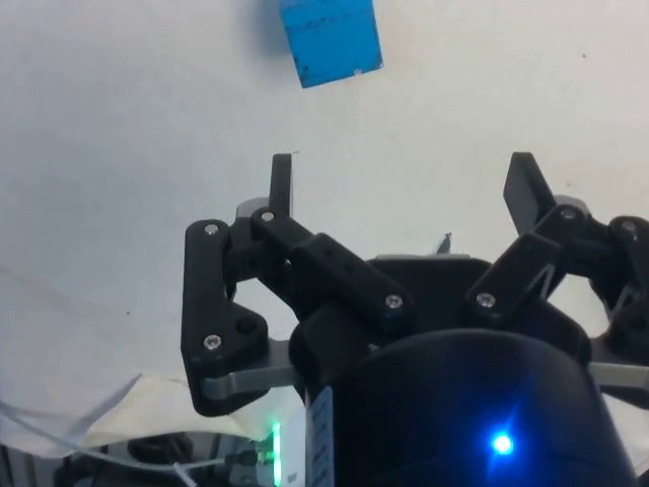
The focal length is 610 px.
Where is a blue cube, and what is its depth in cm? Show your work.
Position in the image: (330, 41)
Opposite edges: (289, 44), (376, 29)
Apparent size = sqrt((376 - 289)^2 + (44 - 29)^2) = 88 px
True size ≈ 4.9 cm
Depth = focal length * true size / apparent size = 610 * 4.9 / 88 = 34.0 cm
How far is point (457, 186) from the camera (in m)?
0.486
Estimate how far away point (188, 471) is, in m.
0.707
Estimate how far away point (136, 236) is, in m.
0.495
